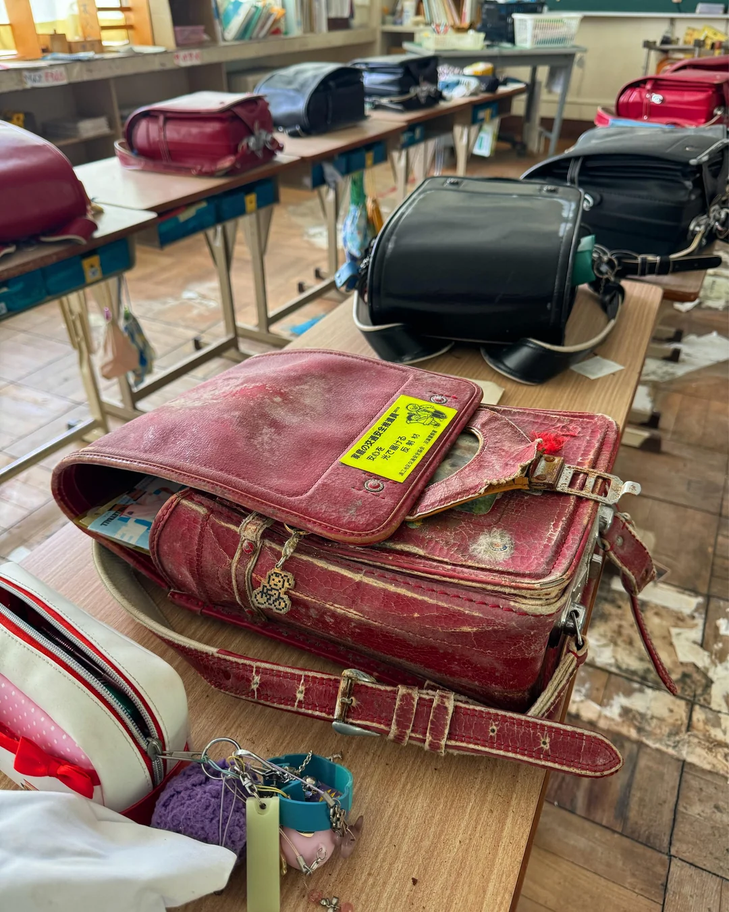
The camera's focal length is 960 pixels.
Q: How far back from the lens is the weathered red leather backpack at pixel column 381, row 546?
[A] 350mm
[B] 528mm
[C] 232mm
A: B
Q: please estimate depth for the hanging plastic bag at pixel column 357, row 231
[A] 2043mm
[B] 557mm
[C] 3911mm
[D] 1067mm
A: A
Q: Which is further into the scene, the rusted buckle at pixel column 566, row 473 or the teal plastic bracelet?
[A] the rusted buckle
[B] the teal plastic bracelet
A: A
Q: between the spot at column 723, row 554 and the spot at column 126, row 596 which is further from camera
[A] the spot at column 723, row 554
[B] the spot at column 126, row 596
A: A
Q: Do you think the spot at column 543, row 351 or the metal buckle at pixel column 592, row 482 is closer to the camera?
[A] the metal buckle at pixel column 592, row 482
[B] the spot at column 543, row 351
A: A
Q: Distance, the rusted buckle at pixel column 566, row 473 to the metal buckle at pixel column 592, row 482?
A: 16mm.
